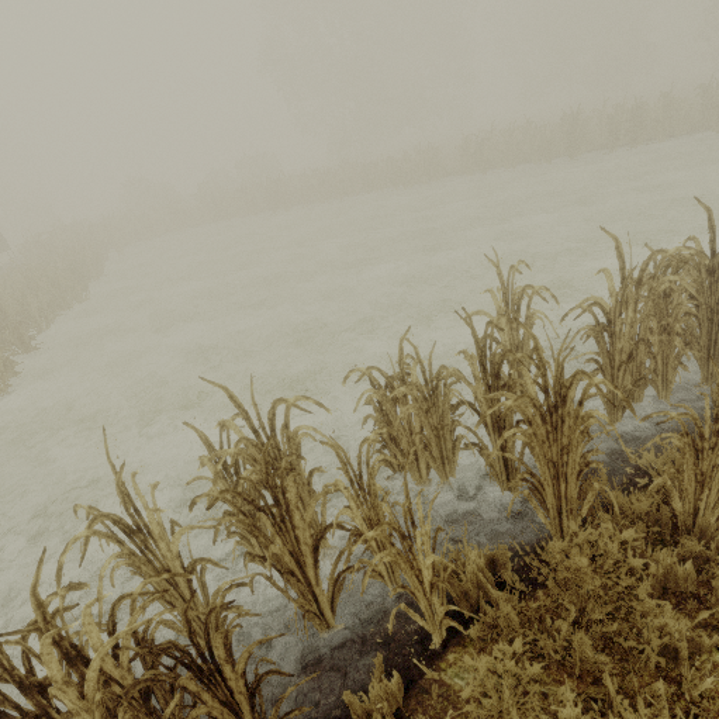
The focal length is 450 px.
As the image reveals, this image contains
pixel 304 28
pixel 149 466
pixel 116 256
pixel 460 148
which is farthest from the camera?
pixel 304 28

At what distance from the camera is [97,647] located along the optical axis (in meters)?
2.21

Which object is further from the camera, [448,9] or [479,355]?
[448,9]

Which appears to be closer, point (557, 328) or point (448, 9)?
point (557, 328)

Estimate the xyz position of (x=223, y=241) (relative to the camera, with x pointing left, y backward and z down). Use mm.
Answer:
(6835, -23849, -5876)

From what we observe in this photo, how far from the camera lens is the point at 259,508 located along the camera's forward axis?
2.95 metres

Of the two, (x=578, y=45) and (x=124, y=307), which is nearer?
(x=124, y=307)

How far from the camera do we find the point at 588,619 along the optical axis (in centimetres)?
283

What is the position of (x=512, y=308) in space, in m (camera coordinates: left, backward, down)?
(-1.72, -4.98, -0.55)

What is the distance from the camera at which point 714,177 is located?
44.8ft

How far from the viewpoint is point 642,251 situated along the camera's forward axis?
985 centimetres

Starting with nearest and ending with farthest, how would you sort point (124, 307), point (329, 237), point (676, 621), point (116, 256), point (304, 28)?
point (676, 621)
point (124, 307)
point (329, 237)
point (116, 256)
point (304, 28)

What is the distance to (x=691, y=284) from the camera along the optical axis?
4453 mm

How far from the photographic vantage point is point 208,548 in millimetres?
4793

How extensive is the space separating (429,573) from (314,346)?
7.07 metres

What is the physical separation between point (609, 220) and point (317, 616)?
13325 millimetres

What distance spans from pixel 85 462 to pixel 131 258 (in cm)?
2077

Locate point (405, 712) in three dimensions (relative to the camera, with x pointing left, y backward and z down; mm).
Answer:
(-301, -2719, 2286)

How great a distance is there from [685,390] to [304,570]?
467cm
